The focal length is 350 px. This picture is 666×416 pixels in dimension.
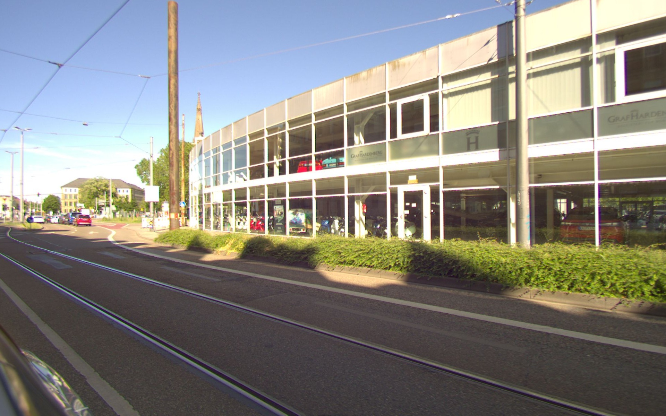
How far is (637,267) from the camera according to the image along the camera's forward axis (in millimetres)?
5277

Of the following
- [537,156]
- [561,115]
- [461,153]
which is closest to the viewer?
[561,115]

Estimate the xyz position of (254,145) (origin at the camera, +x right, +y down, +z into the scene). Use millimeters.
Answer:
(-5095, -4137, 24149)

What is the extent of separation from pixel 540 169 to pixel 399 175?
16.8 ft

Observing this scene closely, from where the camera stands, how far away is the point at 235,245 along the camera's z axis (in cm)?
1257

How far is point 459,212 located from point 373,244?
51.0 feet

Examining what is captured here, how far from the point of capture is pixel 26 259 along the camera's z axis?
1135 cm

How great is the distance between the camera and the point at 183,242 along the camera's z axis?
50.7 ft

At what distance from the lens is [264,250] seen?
435 inches

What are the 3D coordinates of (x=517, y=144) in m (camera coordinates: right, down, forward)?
(5.76, -1.86, 10.54)

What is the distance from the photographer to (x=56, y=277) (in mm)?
7826

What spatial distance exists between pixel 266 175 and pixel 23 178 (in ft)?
177

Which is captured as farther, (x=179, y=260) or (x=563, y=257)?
(x=179, y=260)

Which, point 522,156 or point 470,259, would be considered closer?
point 470,259

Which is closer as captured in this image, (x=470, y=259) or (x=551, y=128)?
(x=470, y=259)

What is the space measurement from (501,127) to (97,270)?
1216 centimetres

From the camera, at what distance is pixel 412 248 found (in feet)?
25.4

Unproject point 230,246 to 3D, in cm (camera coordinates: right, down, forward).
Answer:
(-358, 142, 1266)

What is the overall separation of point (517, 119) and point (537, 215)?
289 cm

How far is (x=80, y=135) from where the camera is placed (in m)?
18.2

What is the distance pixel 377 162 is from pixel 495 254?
25.8 feet

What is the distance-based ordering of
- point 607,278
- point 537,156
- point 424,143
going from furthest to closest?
1. point 424,143
2. point 537,156
3. point 607,278

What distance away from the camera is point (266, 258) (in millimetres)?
10611
